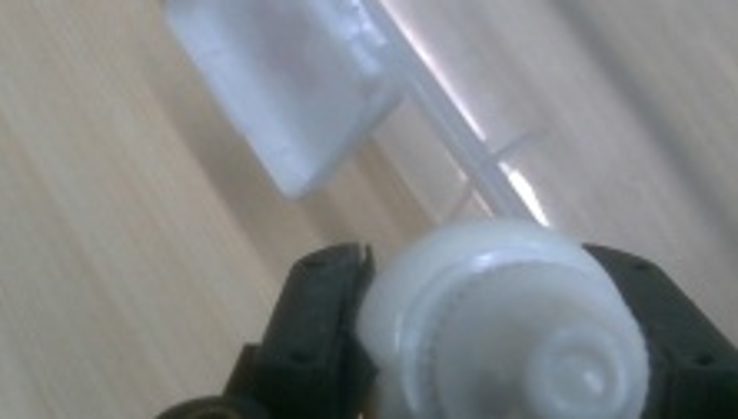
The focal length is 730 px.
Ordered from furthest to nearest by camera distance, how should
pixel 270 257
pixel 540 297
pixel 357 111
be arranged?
pixel 270 257
pixel 357 111
pixel 540 297

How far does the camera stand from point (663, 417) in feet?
0.238

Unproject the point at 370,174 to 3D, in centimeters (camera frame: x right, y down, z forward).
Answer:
(0.1, -1.2, 25.9)

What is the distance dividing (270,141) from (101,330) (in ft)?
0.318

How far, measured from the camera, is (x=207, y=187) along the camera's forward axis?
0.840 ft

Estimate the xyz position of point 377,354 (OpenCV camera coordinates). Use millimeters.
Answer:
(1, 16, 80)

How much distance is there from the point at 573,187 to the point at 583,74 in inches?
1.71

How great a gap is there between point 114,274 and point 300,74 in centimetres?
10.5

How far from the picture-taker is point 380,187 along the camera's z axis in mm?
258

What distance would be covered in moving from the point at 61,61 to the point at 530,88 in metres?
0.168

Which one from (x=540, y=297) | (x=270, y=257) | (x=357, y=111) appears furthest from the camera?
(x=270, y=257)

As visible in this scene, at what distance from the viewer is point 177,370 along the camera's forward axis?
244mm

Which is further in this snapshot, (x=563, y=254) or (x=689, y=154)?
(x=689, y=154)

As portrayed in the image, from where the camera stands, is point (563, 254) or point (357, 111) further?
point (357, 111)

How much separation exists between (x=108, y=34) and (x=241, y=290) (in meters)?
0.103

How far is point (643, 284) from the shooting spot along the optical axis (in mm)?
92

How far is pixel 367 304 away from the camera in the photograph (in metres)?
0.086

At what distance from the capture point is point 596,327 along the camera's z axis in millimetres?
68

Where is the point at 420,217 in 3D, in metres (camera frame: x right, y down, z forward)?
(0.019, 0.003, 0.257)

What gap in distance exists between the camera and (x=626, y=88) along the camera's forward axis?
0.269 meters

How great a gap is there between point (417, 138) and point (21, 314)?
148 millimetres

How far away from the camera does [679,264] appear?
0.846 ft
